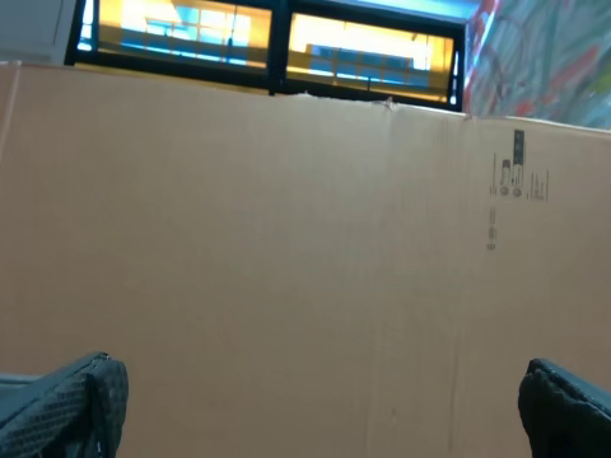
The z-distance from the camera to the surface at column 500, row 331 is 68.7cm.
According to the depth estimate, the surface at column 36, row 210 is 69.7cm from the camera.
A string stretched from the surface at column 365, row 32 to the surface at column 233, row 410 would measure 279.8cm.
